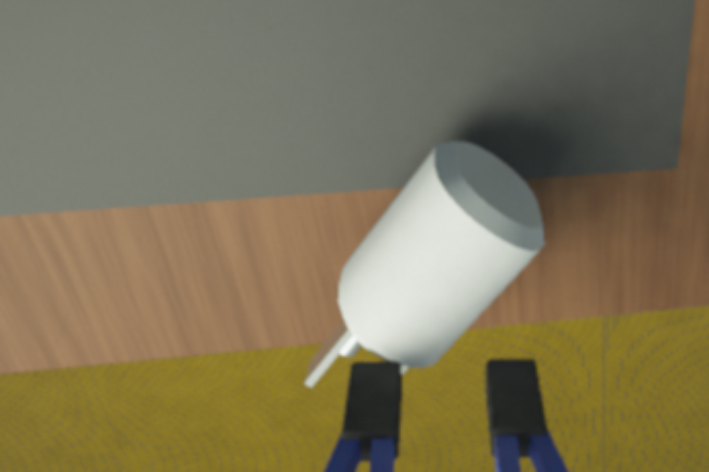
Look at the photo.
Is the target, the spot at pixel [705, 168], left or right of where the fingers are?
Right
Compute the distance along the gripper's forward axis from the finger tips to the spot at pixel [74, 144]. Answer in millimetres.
About 32 millimetres
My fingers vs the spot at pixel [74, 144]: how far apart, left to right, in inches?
Left 2.8 inches
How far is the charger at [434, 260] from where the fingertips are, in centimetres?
About 2.4 centimetres
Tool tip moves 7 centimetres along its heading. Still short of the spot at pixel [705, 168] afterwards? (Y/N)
N
